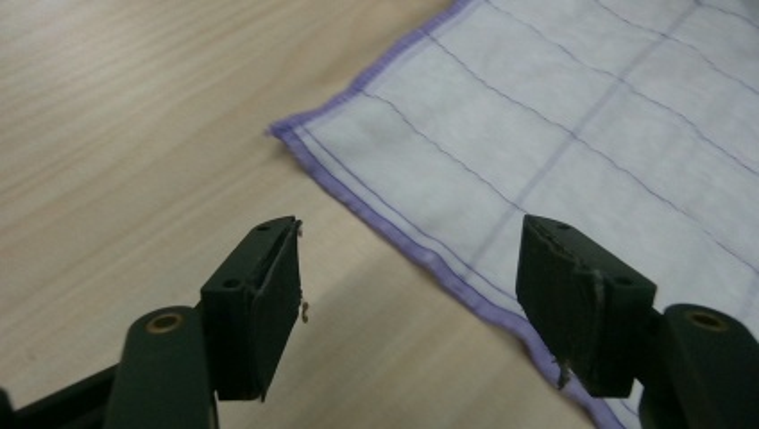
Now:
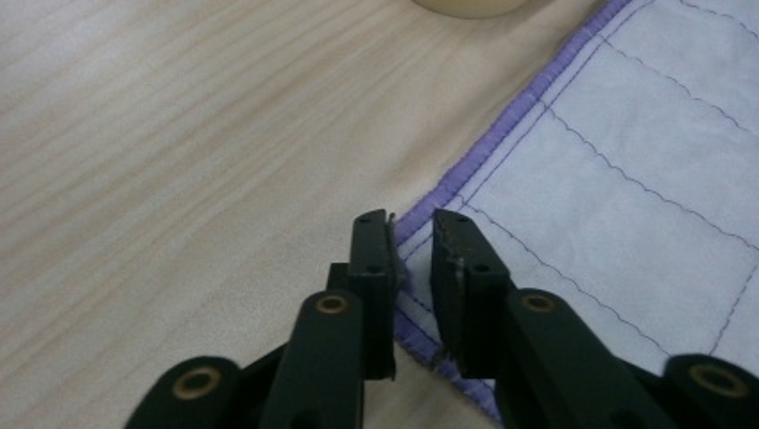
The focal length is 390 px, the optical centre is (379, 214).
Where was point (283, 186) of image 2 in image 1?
[239, 81]
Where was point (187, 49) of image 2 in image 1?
out of view
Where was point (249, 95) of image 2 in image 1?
[221, 25]
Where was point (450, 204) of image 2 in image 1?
[354, 96]
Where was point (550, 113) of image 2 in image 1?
[434, 42]
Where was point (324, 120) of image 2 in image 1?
[273, 42]
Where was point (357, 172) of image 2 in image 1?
[292, 74]
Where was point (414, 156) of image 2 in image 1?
[334, 66]
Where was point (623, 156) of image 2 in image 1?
[486, 72]
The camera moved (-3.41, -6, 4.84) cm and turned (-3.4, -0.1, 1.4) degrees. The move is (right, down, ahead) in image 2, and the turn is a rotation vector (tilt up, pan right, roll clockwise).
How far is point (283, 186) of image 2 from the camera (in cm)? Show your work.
Same point in image 1: (239, 81)
Lens distortion: small
Without the rotation = (239, 81) rotated by (3.4, 0.1, -1.4) degrees = (233, 58)
Disparity in y = 58 − 186 = -128 px
Pixels from centre = 58 − 214 = -156 px
Depth = (focal length × move down − pixels from centre × move ahead) / disparity = (390 × (-6) − (-156) × 4.84) / (-128) = (-2340 − (-755.04)) / (-128) = -1584.96 / (-128) = 12.4 cm
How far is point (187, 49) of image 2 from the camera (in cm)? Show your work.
Same point in image 1: out of view, so can't triangulate
Depth by eye ≈ 13.9 cm
